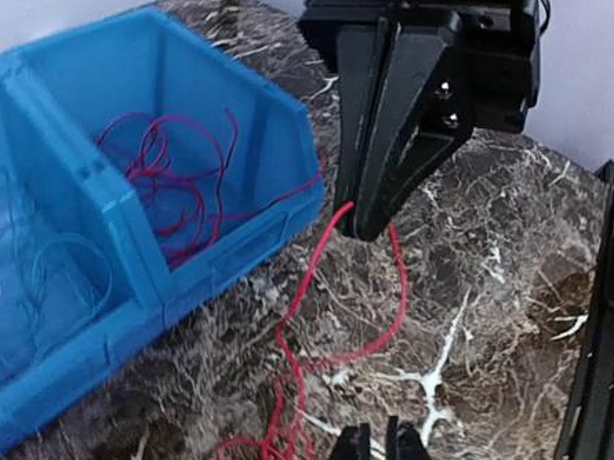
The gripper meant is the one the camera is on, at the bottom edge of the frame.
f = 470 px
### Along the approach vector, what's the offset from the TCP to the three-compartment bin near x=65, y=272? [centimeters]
18.0 centimeters

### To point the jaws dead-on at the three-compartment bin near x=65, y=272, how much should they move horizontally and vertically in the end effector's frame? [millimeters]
223 millimeters left, 86 millimeters down

